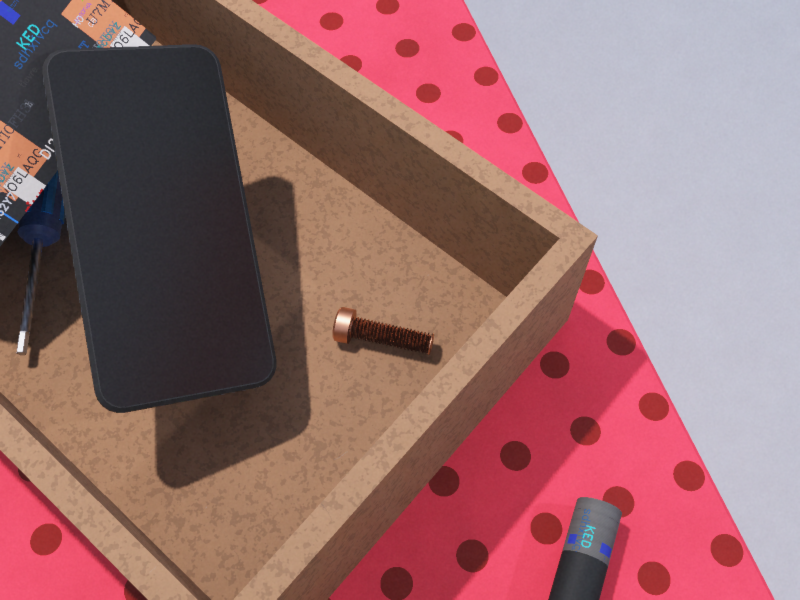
the spot at pixel (75, 55) or the spot at pixel (380, 246) nearer to camera Answer: the spot at pixel (75, 55)
how far is the phone near (157, 225) from the bolt near (378, 332) in real life Answer: 10.4 centimetres
Say how far the spot at pixel (75, 55) is from the spot at pixel (229, 436). Answer: 16.5 centimetres
The spot at pixel (660, 229) or the bolt near (378, 332), farther from camera? Answer: the spot at pixel (660, 229)
Along the viewing direction, how far away is the phone near (157, 225)? Answer: 34.7 centimetres
